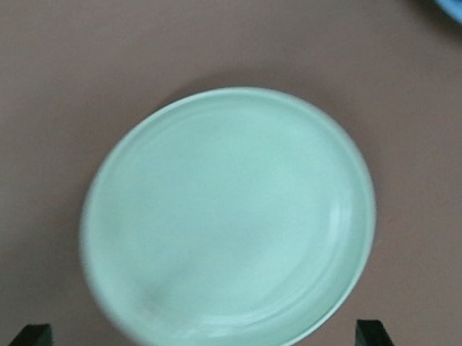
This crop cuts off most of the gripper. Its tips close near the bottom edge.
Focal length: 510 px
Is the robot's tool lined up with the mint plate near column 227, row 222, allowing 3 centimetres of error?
Yes

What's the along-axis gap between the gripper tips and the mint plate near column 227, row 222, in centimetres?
20.2

